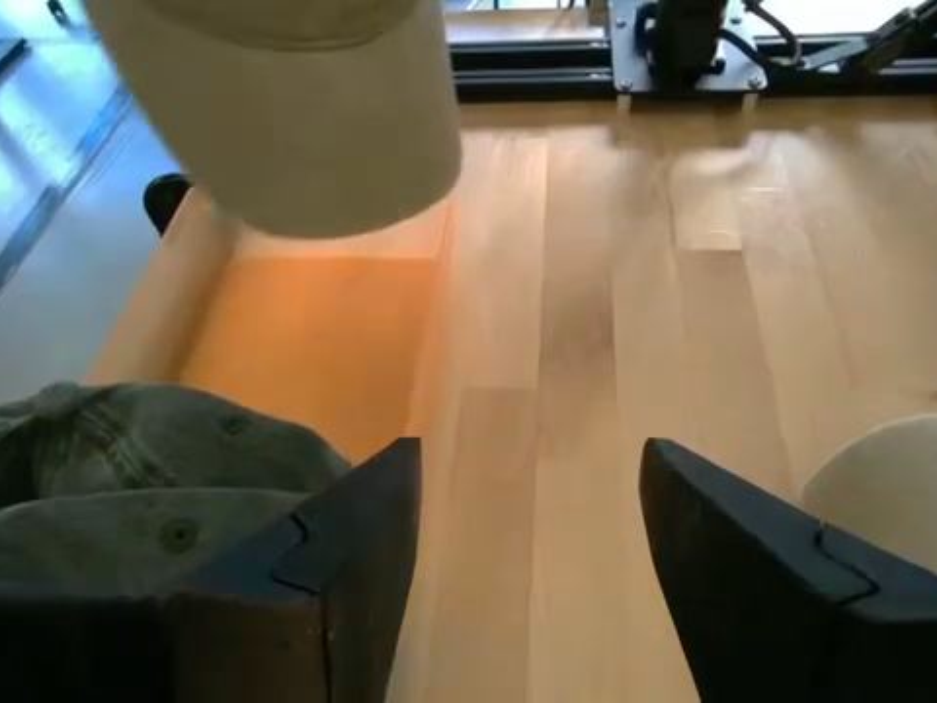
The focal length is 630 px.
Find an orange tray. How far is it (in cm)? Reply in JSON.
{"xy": [305, 321], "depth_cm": 43.8}
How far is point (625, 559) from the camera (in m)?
0.327
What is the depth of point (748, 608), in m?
0.070
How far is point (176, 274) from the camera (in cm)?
41.3
